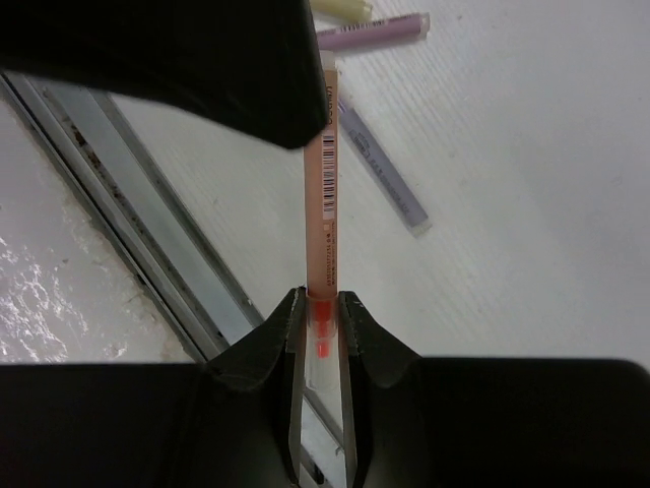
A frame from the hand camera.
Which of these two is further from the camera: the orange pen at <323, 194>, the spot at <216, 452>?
the orange pen at <323, 194>
